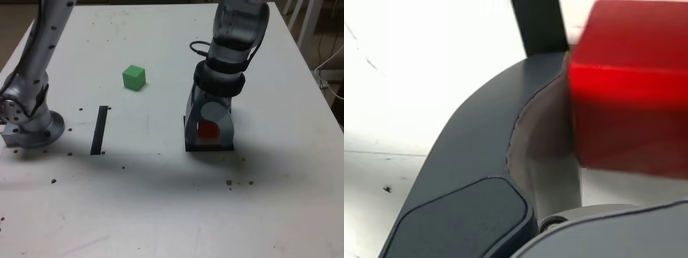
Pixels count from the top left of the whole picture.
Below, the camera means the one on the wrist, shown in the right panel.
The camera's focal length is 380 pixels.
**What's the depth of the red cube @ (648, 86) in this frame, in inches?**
3.6

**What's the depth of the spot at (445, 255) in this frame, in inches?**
2.7

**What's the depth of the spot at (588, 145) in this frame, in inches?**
4.4

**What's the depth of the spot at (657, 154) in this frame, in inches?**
4.1

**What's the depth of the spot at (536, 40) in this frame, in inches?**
5.5

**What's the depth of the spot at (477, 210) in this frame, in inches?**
2.9

